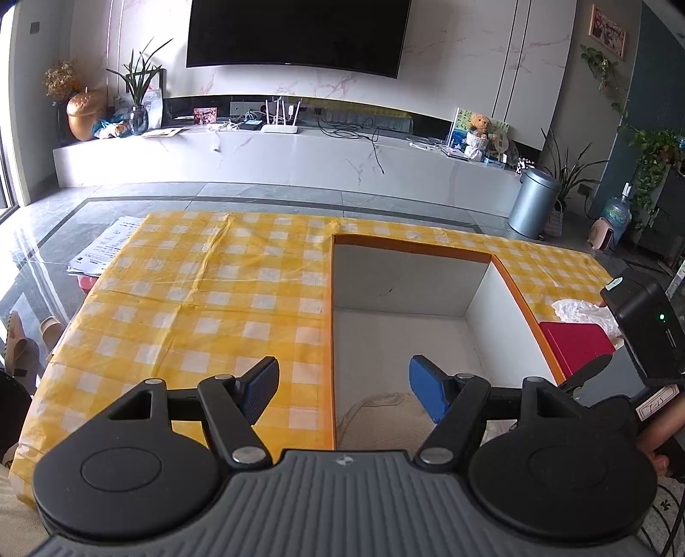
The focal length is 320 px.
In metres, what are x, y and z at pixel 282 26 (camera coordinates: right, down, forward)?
(-0.318, -1.354, 1.239)

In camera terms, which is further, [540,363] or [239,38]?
[239,38]

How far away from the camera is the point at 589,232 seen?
2.067m

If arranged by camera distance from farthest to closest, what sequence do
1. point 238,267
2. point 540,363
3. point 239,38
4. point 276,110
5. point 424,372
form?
point 276,110 → point 239,38 → point 238,267 → point 540,363 → point 424,372

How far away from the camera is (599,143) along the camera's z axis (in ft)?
5.685

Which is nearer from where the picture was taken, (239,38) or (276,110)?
(239,38)

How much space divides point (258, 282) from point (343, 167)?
1.372 metres

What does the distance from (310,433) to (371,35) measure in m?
1.781

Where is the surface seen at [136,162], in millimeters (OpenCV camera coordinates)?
(-1215, -727, 1490)

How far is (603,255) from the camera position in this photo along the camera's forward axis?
1800 millimetres

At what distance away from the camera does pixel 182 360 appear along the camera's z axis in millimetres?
322

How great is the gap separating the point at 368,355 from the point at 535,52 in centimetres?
221.7

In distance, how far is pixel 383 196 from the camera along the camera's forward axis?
176.0cm

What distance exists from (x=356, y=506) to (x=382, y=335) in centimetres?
34.8

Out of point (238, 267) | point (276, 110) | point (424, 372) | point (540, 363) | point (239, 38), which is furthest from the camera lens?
point (276, 110)

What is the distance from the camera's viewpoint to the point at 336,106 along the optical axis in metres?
1.667

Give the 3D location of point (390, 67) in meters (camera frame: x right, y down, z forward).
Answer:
(0.252, -1.177, 1.418)

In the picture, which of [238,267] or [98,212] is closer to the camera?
[238,267]

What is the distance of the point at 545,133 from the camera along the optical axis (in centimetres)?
172.0

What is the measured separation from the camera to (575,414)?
64 mm

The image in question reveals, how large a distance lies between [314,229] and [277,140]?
1.197 metres

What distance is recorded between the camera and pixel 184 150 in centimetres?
149.8

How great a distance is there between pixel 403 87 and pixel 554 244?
4.417 ft
